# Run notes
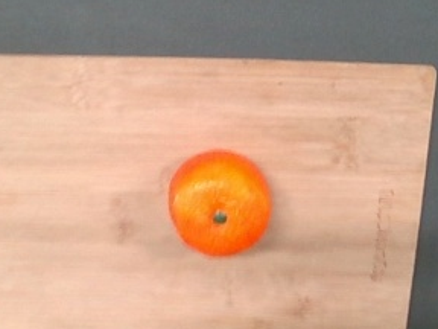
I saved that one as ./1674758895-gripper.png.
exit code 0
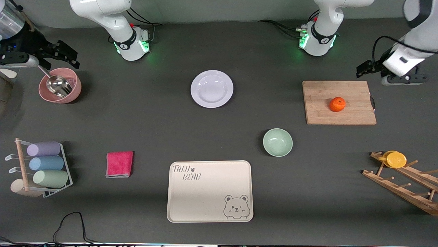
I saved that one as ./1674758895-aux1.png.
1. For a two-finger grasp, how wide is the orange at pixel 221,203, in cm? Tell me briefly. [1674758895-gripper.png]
The orange at pixel 221,203 is roughly 6.4 cm across.
